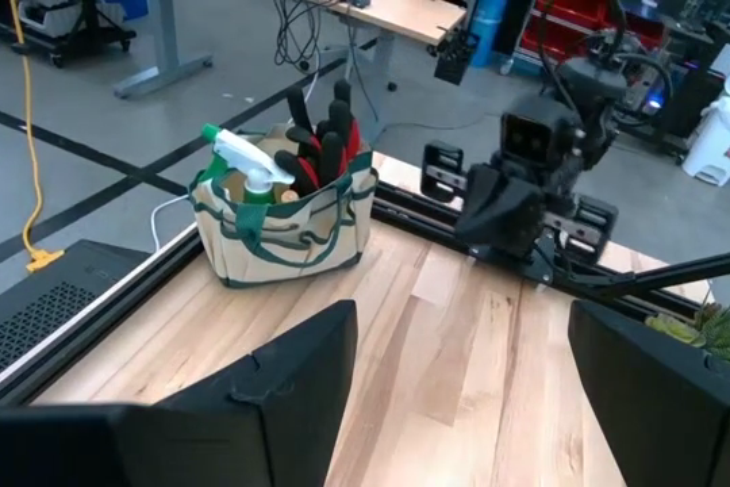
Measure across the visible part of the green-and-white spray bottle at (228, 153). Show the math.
Physical size ≈ 8.5 cm
Endpoints: (203, 131), (273, 193)
Apparent size = √((273 - 203)² + (193 - 131)²) = 94 px
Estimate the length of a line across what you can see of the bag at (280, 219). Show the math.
Physical size ≈ 18.0 cm
Endpoints: (198, 225), (369, 213)
Apparent size = √((369 - 198)² + (225 - 213)²) = 171 px
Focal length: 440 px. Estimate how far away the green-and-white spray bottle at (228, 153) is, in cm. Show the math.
Depth = focal length × physical size / apparent size = 440 × 8.5 / 94 = 39.8 cm
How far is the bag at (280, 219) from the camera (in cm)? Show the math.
Depth = focal length × physical size / apparent size = 440 × 18.0 / 171 = 46.3 cm
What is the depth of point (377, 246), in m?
0.61
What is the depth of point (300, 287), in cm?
52.3
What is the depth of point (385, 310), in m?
0.53
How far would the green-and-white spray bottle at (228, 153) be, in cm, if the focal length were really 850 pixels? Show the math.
Depth = focal length × physical size / apparent size = 850 × 8.5 / 94 = 76.9 cm
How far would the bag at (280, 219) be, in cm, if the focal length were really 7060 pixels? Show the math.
Depth = focal length × physical size / apparent size = 7060 × 18.0 / 171 = 743.2 cm
